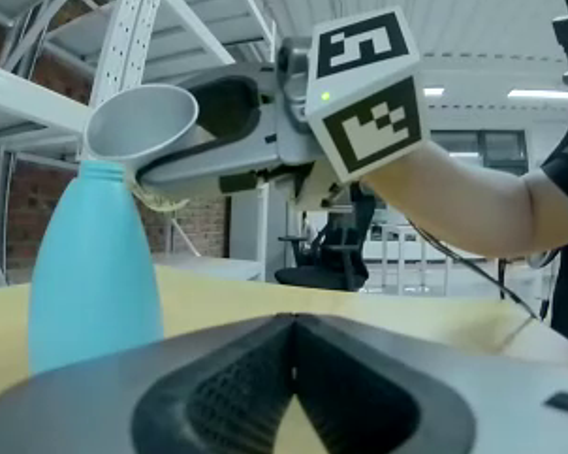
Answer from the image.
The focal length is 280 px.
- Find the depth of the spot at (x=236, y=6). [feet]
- 3.6 feet
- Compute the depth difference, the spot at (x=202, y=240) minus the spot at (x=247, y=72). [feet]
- 6.3 feet
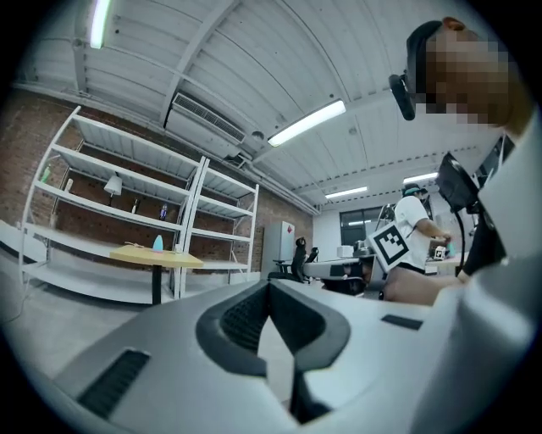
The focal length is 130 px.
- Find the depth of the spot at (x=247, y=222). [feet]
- 9.2 feet
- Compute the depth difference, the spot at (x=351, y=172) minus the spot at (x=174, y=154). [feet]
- 5.4 feet
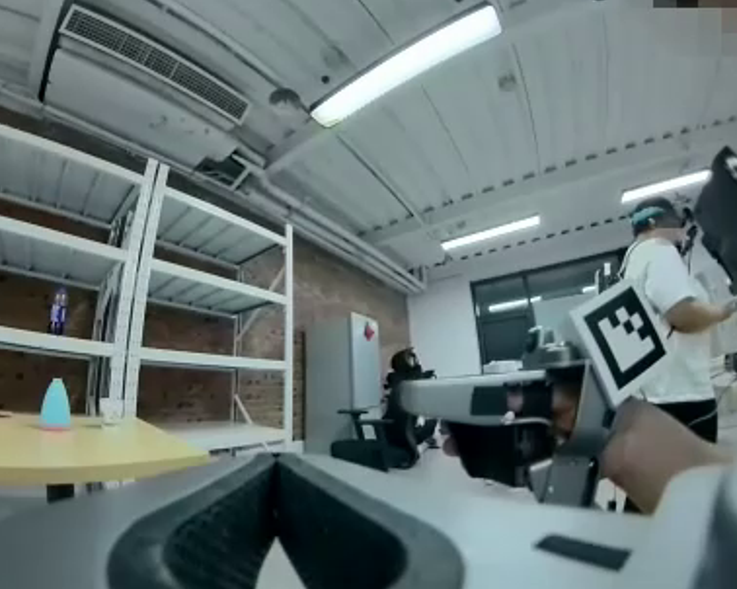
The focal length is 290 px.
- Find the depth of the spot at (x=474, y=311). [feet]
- 16.9 feet
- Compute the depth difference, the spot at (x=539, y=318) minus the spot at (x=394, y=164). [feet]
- 6.0 feet
